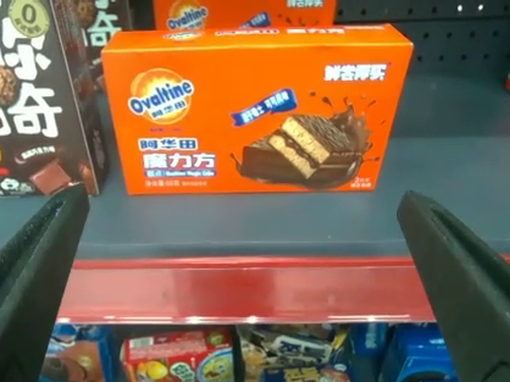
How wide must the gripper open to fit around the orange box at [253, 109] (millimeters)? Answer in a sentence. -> In reality, the orange box at [253, 109] is 101 mm wide.
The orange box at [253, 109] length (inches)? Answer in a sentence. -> The longest measurement of the orange box at [253, 109] is around 7 in.
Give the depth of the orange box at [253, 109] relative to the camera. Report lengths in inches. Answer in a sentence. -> In camera coordinates, the orange box at [253, 109] has a depth of 10 in.
